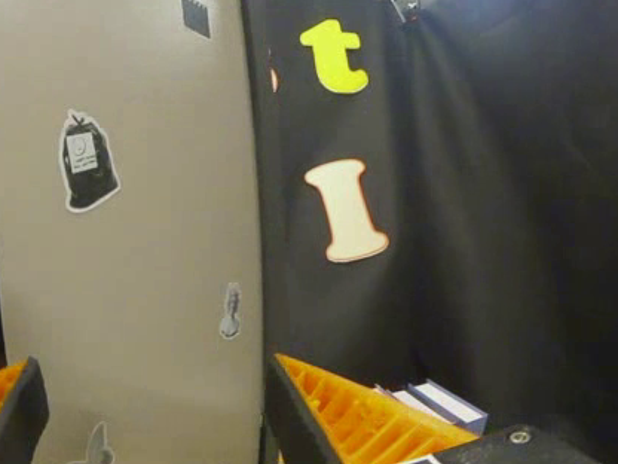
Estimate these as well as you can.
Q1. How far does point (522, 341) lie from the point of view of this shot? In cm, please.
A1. 37.1 centimetres

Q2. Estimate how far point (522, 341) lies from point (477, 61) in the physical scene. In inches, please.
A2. 11.1 inches

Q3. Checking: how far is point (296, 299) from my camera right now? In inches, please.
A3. 16.4 inches

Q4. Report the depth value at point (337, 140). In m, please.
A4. 0.455 metres

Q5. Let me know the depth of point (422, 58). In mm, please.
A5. 483 millimetres

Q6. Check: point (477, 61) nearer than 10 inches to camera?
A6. no

